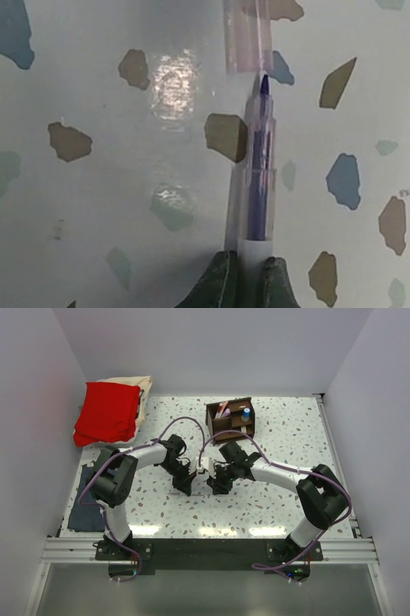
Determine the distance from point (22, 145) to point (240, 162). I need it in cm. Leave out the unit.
5.7
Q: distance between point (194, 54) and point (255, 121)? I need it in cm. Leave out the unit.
2.5
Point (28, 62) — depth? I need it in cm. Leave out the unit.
13.0
